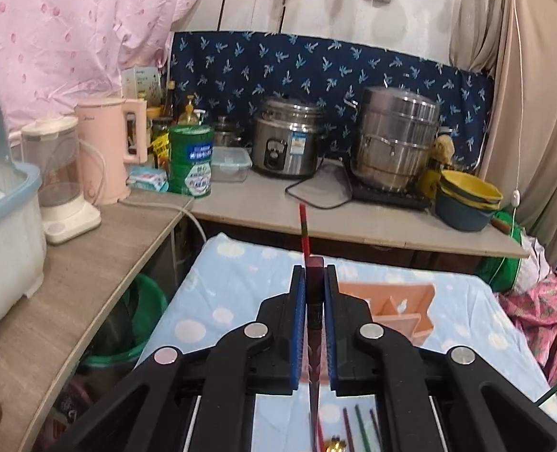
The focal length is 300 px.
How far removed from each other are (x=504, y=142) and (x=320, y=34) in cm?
93.9

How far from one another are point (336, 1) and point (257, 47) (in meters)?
0.422

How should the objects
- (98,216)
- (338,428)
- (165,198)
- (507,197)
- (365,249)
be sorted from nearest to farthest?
(338,428)
(98,216)
(165,198)
(365,249)
(507,197)

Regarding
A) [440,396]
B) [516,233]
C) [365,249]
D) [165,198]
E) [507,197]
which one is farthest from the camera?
[507,197]

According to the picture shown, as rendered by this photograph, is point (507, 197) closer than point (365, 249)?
No

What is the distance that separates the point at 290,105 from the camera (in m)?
0.893

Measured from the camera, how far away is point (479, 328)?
1.553 ft

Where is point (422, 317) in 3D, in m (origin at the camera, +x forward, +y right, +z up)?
(0.370, 0.199, -0.135)

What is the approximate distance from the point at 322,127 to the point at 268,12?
0.627 meters

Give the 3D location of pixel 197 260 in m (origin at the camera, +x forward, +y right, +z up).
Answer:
(0.584, -0.165, -0.073)

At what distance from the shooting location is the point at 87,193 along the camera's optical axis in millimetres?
592

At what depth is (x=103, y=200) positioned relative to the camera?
621 mm

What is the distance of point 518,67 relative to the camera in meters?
0.779

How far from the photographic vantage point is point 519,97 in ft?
2.725

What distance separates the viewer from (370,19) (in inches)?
39.94

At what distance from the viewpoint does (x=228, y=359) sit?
70mm

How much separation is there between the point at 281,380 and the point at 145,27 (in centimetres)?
117.6

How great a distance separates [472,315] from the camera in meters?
0.509

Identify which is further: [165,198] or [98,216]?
[165,198]

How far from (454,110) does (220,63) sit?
1.024 m

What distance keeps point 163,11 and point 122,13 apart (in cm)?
19.5

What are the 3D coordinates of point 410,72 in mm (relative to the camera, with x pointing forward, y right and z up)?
(1008, 536, 629)

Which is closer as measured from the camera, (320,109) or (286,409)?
(286,409)
